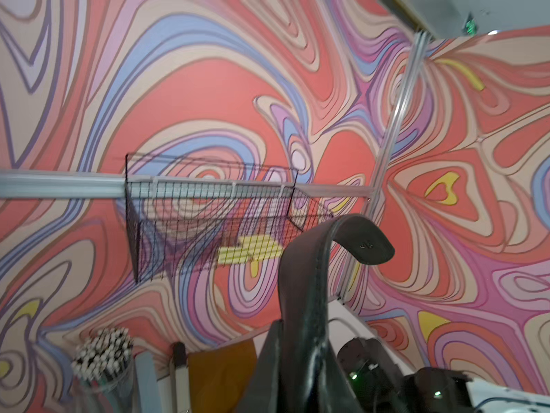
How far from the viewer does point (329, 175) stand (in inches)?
29.06

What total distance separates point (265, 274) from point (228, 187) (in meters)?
0.34

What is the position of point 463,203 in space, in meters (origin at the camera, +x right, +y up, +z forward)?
(0.556, 0.009, 0.632)

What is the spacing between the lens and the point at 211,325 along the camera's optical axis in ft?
2.21

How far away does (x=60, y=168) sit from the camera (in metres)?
0.39

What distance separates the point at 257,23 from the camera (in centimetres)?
47.8

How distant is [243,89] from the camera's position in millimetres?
505

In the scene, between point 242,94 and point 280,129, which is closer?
point 242,94

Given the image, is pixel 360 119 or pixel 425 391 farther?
pixel 360 119

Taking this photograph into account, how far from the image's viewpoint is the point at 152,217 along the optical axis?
1.614 feet

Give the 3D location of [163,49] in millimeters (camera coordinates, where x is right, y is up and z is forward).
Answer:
(-189, 251, 409)

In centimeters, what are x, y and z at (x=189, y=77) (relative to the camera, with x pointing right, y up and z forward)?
(-15.6, 22.5, 44.4)

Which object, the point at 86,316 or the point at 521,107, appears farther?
the point at 521,107

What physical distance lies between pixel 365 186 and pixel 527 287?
19.75 inches

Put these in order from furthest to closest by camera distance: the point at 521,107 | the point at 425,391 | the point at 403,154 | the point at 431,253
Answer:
the point at 403,154 → the point at 431,253 → the point at 521,107 → the point at 425,391

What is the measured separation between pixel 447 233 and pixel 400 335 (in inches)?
15.40

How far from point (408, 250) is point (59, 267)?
0.91 metres

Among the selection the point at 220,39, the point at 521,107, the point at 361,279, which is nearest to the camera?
the point at 220,39

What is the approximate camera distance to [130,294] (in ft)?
1.71

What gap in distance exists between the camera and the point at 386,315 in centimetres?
84.6

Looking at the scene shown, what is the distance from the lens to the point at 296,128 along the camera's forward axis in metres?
0.61

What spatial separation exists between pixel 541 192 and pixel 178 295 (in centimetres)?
90.8

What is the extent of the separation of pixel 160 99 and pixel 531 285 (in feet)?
3.00
